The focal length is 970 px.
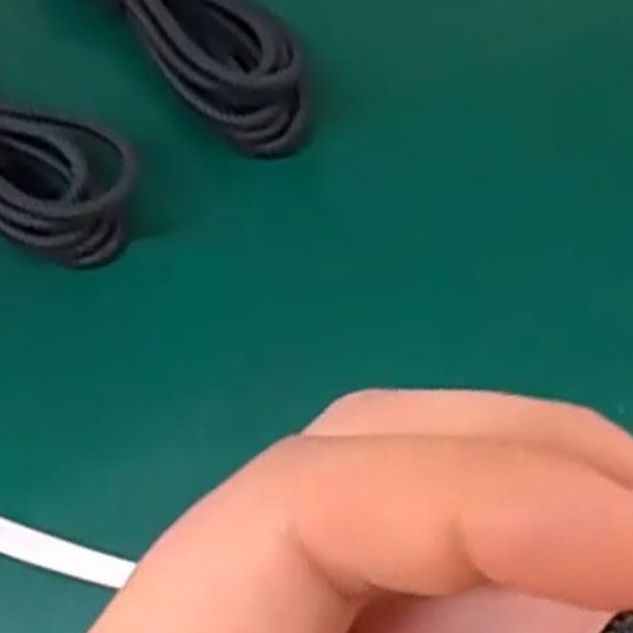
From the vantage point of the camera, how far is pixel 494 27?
34.2cm

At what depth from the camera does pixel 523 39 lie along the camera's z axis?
341mm

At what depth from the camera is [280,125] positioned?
265mm

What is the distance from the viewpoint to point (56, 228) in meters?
0.251
